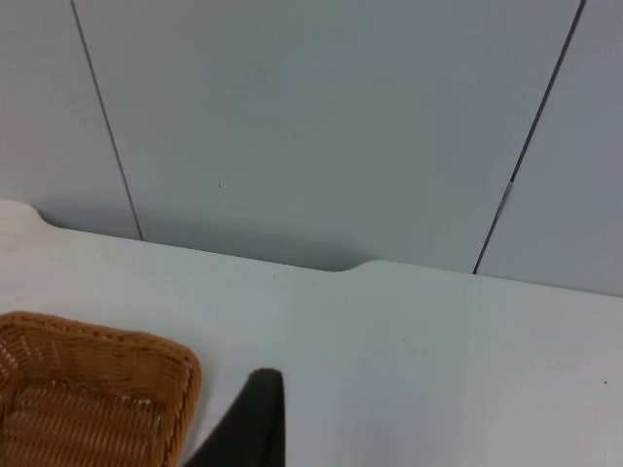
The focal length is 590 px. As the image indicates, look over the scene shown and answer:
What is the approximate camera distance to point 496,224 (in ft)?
2.030

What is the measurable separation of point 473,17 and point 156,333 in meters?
0.422

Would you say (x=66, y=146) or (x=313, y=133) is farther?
(x=66, y=146)

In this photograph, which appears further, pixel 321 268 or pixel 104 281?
pixel 321 268

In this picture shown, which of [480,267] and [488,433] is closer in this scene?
[488,433]

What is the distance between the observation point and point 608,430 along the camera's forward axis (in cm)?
56.4

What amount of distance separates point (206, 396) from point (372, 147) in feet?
0.947

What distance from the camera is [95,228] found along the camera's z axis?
0.759 metres

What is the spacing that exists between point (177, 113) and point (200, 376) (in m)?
0.256

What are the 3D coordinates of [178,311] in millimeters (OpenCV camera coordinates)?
(-142, 66, 640)

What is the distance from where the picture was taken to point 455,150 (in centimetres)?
55.6

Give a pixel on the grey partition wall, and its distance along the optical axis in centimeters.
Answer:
(321, 117), 55.6 centimeters

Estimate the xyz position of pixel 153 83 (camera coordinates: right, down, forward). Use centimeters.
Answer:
(-14.9, -15.9, 56.6)

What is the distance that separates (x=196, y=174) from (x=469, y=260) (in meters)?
0.319

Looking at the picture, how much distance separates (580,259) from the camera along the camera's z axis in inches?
24.99

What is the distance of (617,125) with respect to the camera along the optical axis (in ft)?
1.652

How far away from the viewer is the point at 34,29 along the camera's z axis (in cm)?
54.5

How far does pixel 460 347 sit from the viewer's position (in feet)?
2.036
